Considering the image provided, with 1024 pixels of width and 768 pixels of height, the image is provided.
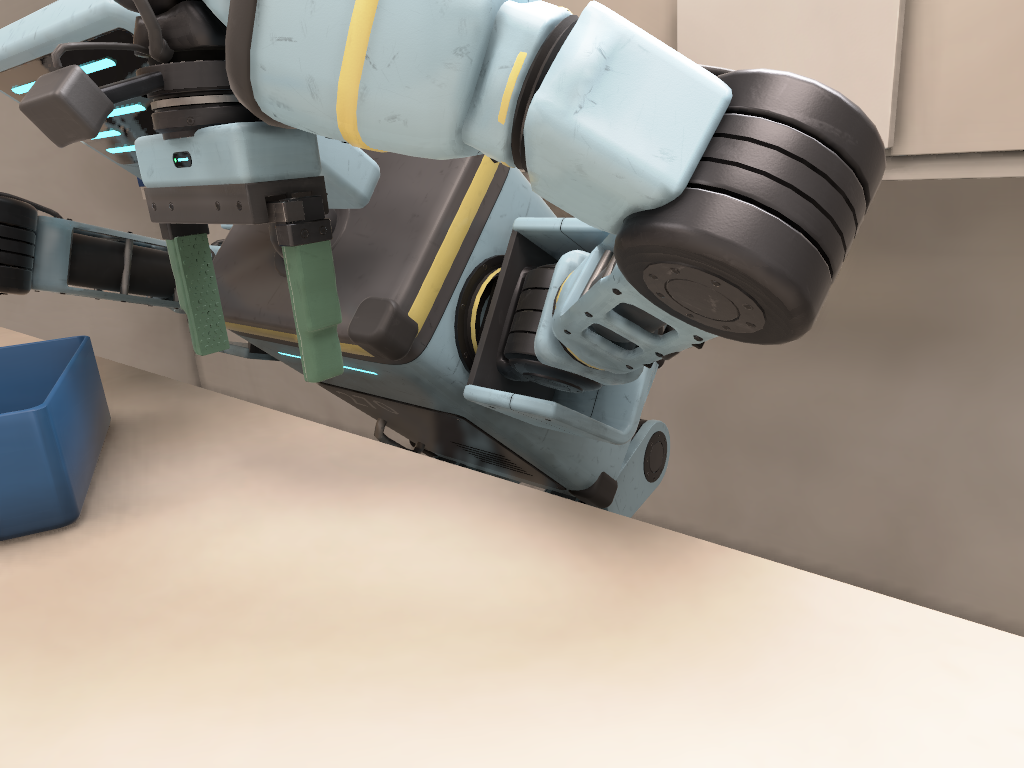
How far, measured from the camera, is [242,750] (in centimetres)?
27.4

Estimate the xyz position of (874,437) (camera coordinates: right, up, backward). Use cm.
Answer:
(69.8, -10.3, -140.7)

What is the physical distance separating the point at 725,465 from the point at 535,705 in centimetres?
143.2

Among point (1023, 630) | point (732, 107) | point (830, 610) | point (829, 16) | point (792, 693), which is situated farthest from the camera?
point (1023, 630)

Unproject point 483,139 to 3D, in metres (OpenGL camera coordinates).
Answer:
(-0.012, 0.106, -0.315)

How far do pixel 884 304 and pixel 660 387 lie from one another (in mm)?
515

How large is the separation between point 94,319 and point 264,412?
2651 mm

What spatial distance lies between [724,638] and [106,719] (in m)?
0.257

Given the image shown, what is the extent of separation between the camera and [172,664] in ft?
1.064

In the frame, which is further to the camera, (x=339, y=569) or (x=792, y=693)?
(x=339, y=569)

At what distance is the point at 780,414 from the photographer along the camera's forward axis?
1.518 metres

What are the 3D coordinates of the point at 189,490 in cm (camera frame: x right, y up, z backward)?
(-22.0, -7.3, -49.9)

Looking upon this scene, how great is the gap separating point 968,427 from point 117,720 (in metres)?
1.395

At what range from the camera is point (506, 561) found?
15.14 inches

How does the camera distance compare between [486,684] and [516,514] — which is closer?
[486,684]

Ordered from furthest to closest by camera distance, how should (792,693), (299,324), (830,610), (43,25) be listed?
(43,25) → (299,324) → (830,610) → (792,693)

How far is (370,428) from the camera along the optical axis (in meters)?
2.490

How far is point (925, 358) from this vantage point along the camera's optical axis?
1.309 metres

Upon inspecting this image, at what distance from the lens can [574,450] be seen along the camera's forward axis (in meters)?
0.855

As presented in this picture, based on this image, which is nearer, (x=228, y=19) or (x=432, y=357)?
(x=228, y=19)

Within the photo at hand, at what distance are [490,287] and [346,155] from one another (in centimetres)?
18.8

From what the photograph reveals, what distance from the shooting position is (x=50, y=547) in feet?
1.430

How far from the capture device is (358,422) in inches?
99.47
